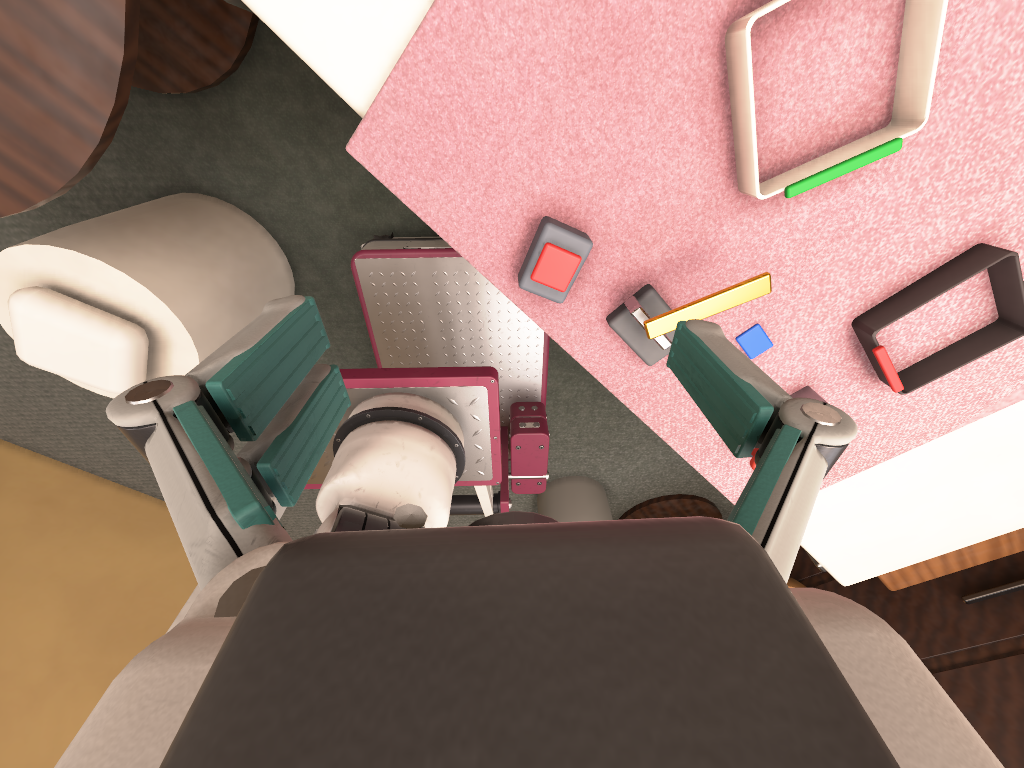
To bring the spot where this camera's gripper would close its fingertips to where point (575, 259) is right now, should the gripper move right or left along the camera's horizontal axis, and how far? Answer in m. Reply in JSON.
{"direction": "right", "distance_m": 0.072}

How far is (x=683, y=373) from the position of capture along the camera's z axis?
12.5cm

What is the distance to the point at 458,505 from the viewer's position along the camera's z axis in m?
1.116

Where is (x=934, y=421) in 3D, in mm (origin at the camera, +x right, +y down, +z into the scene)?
(705, 63, 616)

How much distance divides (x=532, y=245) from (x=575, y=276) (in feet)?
0.199

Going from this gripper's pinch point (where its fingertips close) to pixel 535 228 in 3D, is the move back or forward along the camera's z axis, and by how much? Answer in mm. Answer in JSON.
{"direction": "forward", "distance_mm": 292}

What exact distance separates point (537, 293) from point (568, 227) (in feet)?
0.259

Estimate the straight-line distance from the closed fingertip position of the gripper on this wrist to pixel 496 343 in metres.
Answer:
0.980

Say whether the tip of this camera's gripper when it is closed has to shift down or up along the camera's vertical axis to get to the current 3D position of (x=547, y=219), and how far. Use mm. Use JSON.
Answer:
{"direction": "up", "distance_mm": 167}

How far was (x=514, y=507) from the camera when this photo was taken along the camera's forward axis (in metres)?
1.977

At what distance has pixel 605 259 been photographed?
447mm

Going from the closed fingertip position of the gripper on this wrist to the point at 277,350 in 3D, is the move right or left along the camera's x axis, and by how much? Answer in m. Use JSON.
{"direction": "left", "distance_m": 0.060}

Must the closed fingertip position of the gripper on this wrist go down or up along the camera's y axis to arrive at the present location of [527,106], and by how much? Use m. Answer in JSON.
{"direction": "up", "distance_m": 0.256}

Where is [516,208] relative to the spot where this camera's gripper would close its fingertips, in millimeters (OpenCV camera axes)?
(8, -183, 279)

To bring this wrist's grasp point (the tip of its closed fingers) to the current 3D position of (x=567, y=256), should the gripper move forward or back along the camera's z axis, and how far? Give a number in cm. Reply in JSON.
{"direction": "forward", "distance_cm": 27.0}

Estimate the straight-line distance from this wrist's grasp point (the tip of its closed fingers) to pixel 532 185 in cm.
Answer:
33.5

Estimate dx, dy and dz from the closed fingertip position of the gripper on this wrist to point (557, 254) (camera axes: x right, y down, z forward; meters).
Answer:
(0.052, -0.128, 0.269)

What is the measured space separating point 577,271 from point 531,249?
58 millimetres

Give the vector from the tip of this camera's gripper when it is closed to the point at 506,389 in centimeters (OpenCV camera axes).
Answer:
(-1.5, 3.1, 107.6)

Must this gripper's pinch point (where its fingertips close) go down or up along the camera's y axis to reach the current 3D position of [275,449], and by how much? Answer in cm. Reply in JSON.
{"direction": "down", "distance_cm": 3.0}
